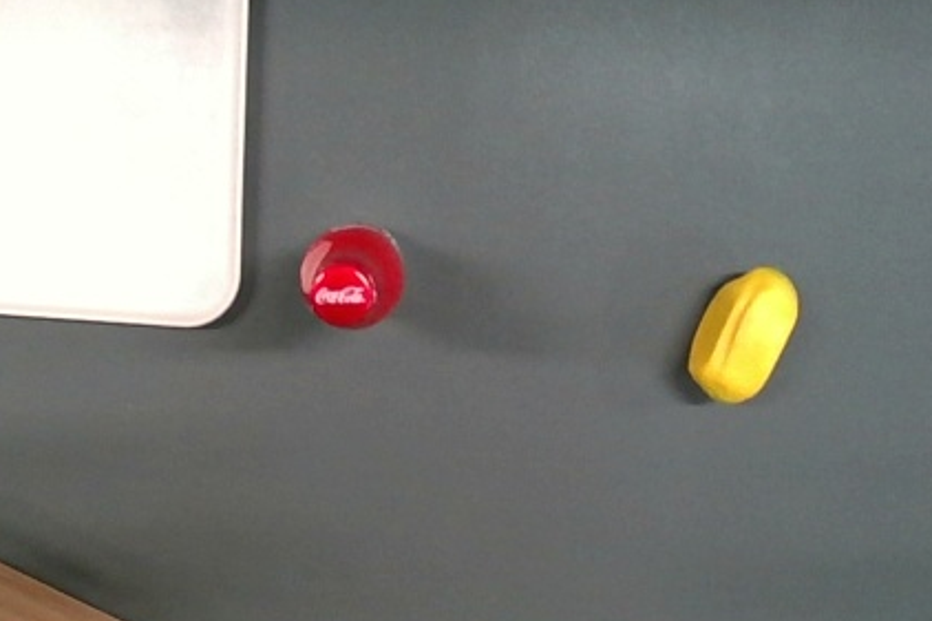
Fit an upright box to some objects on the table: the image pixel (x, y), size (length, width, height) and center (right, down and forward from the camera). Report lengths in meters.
1. red coca-cola bottle: [352, 277], [0.046, 0.039, 0.182], [-0.057, -0.024, 0.441] m
2. yellow oblong object: [740, 337], [0.077, 0.041, 0.048], [0.159, 0.014, 0.537] m

